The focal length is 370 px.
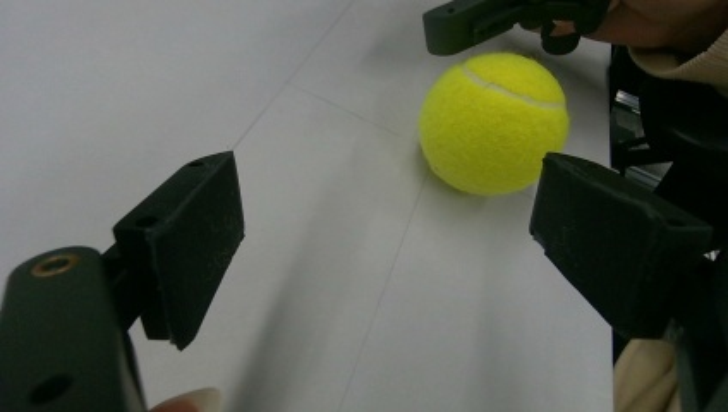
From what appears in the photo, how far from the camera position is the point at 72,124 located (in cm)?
16.6

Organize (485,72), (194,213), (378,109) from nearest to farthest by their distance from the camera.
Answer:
1. (194,213)
2. (485,72)
3. (378,109)

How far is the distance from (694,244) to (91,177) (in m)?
0.197

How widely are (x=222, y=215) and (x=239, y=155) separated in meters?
0.103

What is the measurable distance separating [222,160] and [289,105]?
12.2cm

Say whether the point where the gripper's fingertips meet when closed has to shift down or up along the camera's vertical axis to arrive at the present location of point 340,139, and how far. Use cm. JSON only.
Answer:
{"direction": "up", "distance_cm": 3.1}

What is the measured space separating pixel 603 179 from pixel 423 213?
0.107 m

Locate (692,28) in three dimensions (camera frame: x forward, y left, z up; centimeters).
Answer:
(21.8, -19.3, 10.5)

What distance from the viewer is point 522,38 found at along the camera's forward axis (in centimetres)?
29.2

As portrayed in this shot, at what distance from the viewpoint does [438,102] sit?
166mm

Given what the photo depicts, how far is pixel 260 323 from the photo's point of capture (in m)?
0.143

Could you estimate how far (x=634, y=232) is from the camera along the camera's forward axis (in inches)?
2.86

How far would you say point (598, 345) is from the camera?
0.559ft

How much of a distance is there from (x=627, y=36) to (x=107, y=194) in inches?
11.76

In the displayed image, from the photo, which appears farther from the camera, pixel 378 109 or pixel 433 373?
pixel 378 109

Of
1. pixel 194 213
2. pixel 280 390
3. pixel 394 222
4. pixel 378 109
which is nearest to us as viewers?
pixel 194 213

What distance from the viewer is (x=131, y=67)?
190 mm

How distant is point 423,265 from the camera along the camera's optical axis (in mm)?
173

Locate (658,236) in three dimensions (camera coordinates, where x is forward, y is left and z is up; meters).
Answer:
(0.068, -0.054, -0.005)

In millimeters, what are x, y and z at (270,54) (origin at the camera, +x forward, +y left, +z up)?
(221, 56, 91)

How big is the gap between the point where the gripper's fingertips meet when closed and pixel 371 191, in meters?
0.079

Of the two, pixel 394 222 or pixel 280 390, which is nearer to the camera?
pixel 280 390

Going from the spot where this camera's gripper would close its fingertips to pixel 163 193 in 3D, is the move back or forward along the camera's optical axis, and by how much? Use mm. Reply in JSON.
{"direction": "back", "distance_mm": 33}

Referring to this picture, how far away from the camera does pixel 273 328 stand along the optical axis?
0.470 ft

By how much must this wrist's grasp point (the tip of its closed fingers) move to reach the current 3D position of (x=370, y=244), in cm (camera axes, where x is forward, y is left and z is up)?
(6.4, 0.2, -2.2)

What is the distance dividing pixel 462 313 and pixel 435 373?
0.097 ft

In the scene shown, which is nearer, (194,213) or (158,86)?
(194,213)
